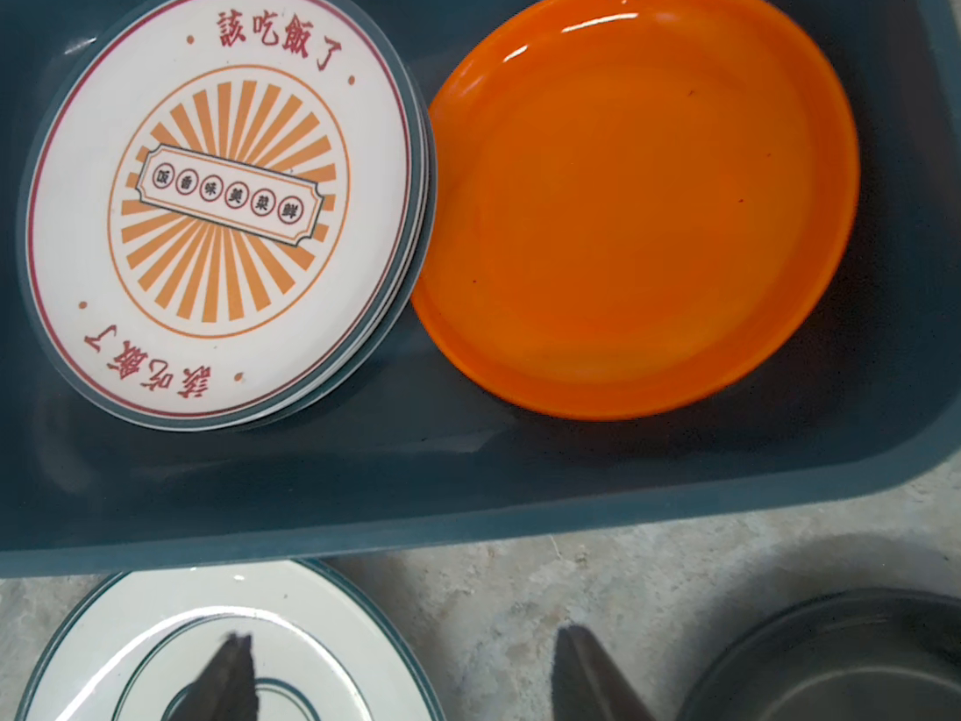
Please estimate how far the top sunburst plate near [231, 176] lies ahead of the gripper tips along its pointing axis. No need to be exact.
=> 7 inches
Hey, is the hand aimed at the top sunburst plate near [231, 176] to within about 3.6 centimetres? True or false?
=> false
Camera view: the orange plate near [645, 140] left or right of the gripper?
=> right
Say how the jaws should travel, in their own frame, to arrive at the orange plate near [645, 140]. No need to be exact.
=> right 3 inches, up 2 inches and forward 6 inches
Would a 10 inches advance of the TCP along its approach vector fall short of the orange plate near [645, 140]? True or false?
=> false
